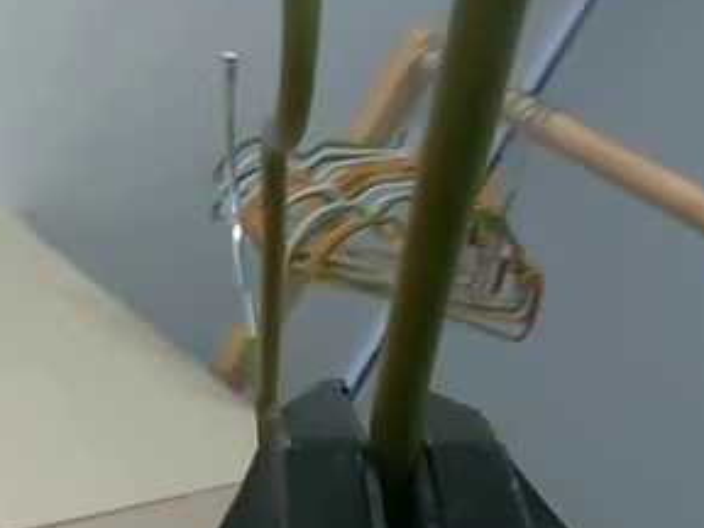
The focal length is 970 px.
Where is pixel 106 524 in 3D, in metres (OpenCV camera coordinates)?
(-0.128, 0.136, 0.485)

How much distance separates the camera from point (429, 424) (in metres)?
0.08

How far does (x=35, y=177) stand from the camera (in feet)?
2.69

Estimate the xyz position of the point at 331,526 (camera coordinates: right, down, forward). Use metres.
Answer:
(-0.001, 0.019, 0.068)

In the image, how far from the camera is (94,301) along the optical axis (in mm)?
839

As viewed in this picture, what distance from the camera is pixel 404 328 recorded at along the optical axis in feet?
0.25

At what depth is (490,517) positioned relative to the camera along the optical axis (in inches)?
2.78

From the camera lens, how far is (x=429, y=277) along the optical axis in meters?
0.07

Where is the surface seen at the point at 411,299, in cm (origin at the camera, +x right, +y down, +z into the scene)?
(0.4, 0.3, 7.4)

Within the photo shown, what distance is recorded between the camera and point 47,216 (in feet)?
2.81

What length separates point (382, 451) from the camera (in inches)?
3.03

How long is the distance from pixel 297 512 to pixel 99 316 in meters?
0.76

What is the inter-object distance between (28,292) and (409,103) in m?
0.34

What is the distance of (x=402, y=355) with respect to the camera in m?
0.08
